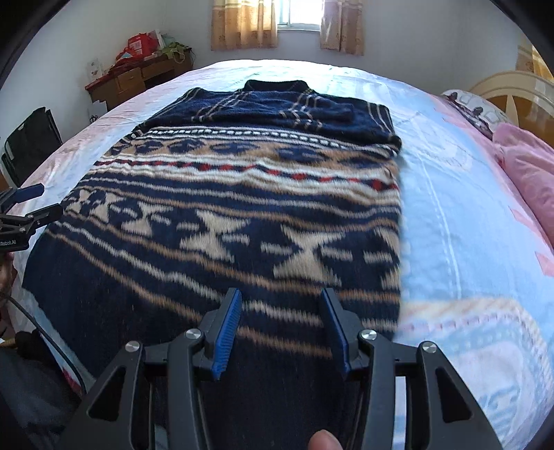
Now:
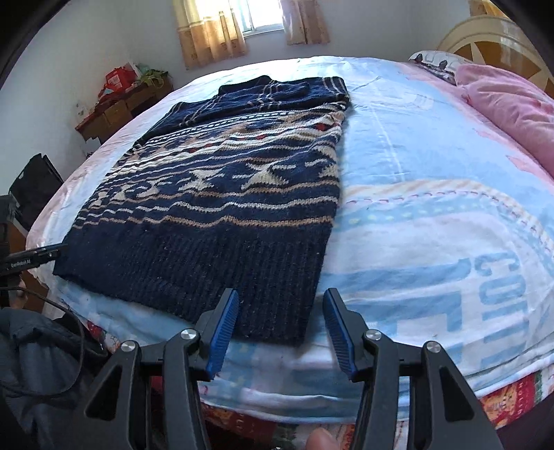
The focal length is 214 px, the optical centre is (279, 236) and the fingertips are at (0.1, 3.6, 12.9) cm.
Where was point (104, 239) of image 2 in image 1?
[77, 283]
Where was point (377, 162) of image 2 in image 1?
[437, 263]
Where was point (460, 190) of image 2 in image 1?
[500, 313]
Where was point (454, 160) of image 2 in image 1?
[500, 266]
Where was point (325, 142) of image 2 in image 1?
[389, 223]
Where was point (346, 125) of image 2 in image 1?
[400, 185]
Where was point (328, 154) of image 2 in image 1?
[393, 248]
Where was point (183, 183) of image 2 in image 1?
[187, 234]
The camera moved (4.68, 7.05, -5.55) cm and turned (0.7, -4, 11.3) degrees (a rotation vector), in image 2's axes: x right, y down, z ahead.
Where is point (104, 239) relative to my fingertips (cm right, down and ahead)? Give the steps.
Match in image 1: (77, 283)
Lens distortion: too large to triangulate
Estimated depth ≈ 18.9 cm
Right of the camera ≈ -20.6 cm
Down from the camera ≈ 0.3 cm
From the fingertips = (right, down, depth) − fingertips = (-20.6, 0.3, 18.9) − (0.1, 3.6, 12.9) = (-20.7, -3.3, 6.0) cm
Would closing now pinch that exact spot? no
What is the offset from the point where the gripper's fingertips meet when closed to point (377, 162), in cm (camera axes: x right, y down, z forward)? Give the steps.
Match in image 1: (437, 263)
Lens distortion: too large to triangulate
Estimated depth ≈ 18.8 cm
Right of the camera ≈ 9.8 cm
Down from the camera ≈ -7.4 cm
From the fingertips = (right, down, depth) − fingertips = (9.8, -7.4, 18.8) − (0.1, 3.6, 12.9) = (9.7, -11.0, 5.9) cm
Would closing now pinch that exact spot? no
